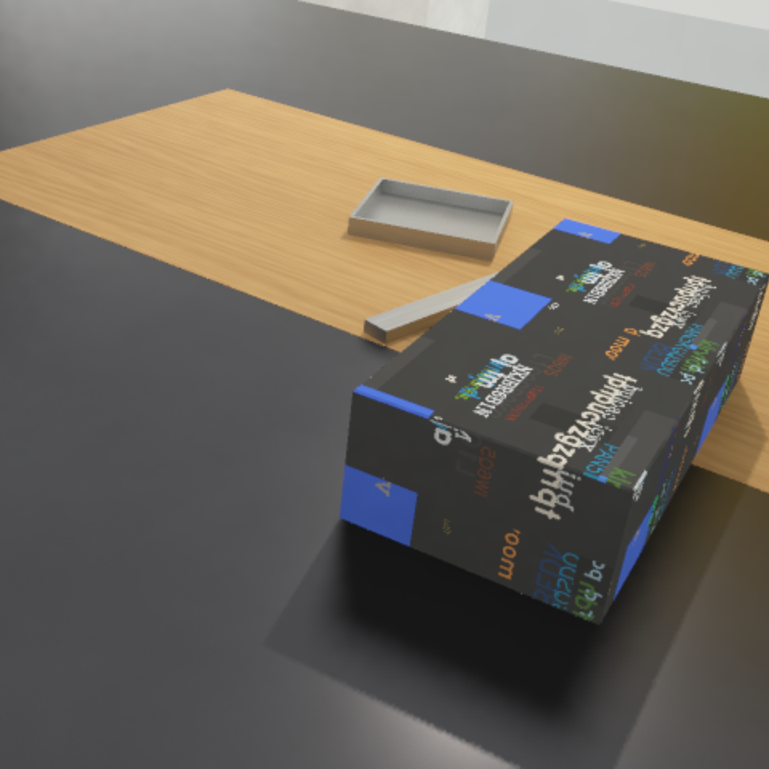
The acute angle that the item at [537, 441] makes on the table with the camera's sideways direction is 62 deg.
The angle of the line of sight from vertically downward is 61 deg.
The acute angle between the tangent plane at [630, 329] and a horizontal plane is 0 deg.
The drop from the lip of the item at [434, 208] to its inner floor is 0.009 m.
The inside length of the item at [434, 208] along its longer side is 0.082 m.
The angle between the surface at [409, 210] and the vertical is 90 deg.
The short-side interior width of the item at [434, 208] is 0.072 m.
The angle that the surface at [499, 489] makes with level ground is 90 deg.
